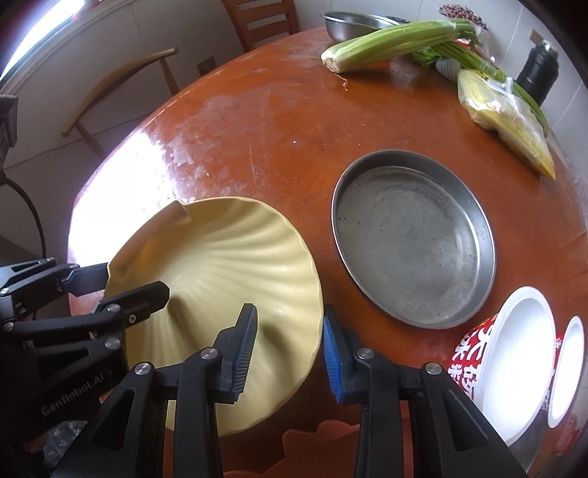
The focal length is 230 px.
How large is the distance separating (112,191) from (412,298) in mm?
288

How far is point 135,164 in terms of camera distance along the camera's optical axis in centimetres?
19.0

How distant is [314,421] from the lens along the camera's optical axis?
112mm

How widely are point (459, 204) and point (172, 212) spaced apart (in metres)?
0.23

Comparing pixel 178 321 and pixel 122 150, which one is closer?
pixel 178 321

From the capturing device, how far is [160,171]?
0.598ft

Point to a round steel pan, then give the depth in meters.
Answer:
(412, 239), 0.149 meters

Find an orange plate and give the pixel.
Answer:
[312, 452]

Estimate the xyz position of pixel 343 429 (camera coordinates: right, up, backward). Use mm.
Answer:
(27, -90, -87)

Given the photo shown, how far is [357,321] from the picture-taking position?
13.3cm

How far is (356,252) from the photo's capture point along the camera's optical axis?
0.15 metres

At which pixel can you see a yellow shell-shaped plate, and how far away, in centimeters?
(221, 265), 14.2 centimeters

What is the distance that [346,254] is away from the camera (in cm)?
14.6

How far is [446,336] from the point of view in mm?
125

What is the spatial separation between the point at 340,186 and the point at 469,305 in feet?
0.41

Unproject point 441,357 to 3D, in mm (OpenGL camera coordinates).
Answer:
(106, -74, -120)

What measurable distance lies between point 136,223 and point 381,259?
19.7 cm

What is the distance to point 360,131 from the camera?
7.49 inches

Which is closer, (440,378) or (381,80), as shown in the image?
(440,378)

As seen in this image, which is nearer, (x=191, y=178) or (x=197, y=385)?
(x=197, y=385)
